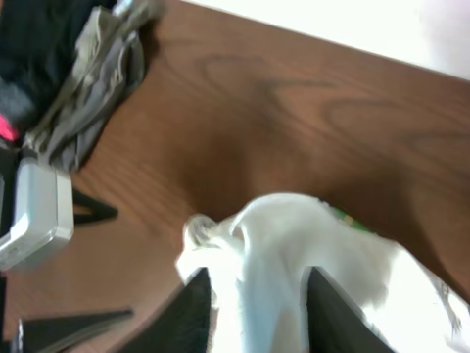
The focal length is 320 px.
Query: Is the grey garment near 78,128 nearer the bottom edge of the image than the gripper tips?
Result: No.
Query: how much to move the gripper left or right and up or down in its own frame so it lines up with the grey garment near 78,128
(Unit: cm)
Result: 25.5 cm to the left / 5.3 cm down.
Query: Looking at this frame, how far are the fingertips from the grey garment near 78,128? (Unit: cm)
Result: 43.9 cm.
